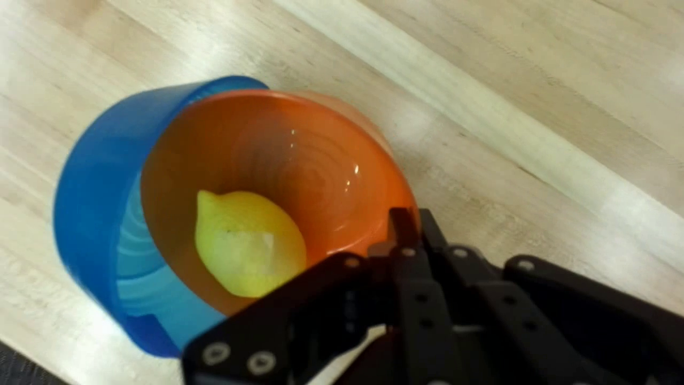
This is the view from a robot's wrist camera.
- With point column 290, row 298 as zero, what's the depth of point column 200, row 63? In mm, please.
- It's 127 millimetres deeper.
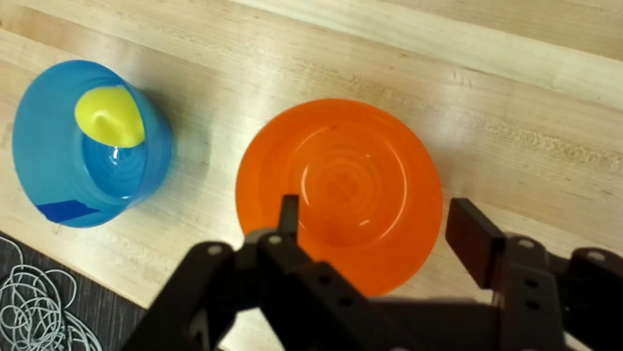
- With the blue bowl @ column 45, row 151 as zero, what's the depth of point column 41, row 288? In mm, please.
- It's 1090 millimetres deeper.
